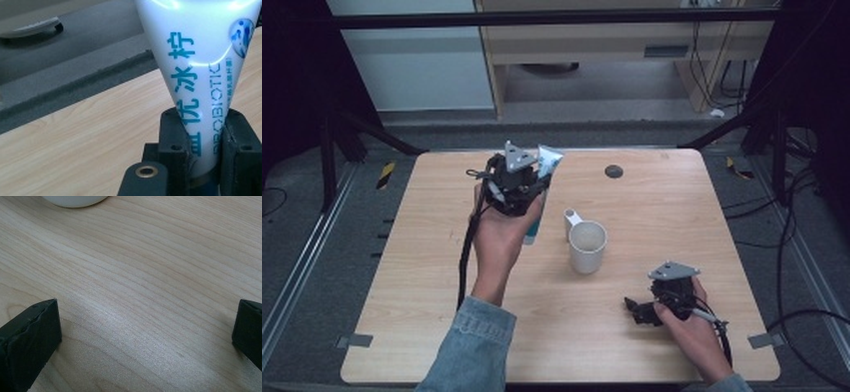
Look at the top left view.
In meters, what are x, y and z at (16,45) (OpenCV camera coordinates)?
(-0.707, -0.329, 1.846)

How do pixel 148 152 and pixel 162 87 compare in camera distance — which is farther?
pixel 162 87

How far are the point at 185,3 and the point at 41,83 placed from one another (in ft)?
4.98

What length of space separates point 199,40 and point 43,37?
6.280ft

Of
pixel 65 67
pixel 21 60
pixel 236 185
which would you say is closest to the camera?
pixel 236 185

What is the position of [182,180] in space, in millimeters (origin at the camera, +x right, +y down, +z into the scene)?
(15, 24, 77)

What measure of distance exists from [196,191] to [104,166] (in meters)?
0.30

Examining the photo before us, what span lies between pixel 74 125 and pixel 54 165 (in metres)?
0.07

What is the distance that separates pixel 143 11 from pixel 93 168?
12.85 inches

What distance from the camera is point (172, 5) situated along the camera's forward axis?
7.7 cm

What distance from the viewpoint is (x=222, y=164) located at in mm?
87

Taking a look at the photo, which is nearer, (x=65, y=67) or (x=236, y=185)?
(x=236, y=185)

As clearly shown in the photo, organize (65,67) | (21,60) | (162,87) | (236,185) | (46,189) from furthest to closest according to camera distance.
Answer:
(21,60) → (65,67) → (162,87) → (46,189) → (236,185)

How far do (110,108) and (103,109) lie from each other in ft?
0.03

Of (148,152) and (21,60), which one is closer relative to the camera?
(148,152)

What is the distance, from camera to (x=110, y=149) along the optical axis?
15.66 inches

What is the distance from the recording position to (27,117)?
1349 millimetres

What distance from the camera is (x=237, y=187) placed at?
7.4cm

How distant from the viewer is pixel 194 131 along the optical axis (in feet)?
0.28

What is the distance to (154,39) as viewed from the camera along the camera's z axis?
8.3 cm

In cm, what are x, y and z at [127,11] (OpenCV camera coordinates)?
(-1.8, -61.0, 197.5)

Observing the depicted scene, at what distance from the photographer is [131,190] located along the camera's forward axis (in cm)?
6.4

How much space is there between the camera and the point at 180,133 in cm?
8.5
